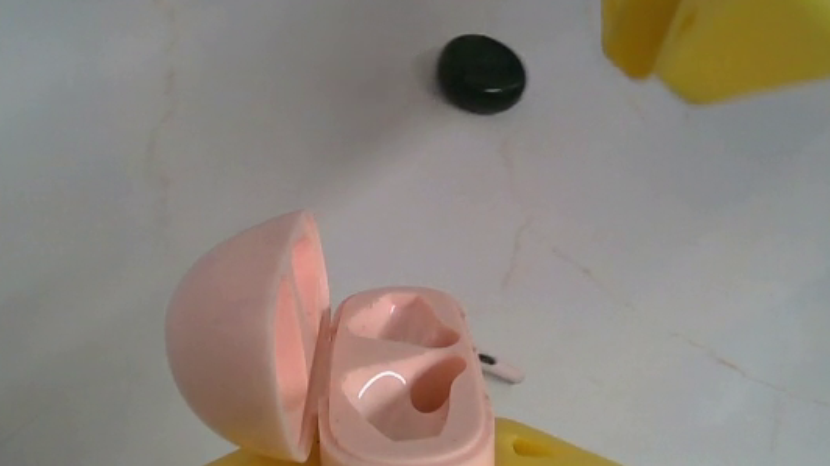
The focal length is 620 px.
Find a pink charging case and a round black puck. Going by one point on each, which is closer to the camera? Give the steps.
Pink charging case: pixel (401, 418), depth ≈ 7.8 cm
Round black puck: pixel (482, 70), depth ≈ 31.6 cm
Compare the depths: 7.8 < 31.6
Closer to the camera: pink charging case
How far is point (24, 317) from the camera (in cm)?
20.8
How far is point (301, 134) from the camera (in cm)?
28.6
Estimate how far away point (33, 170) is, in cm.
24.0
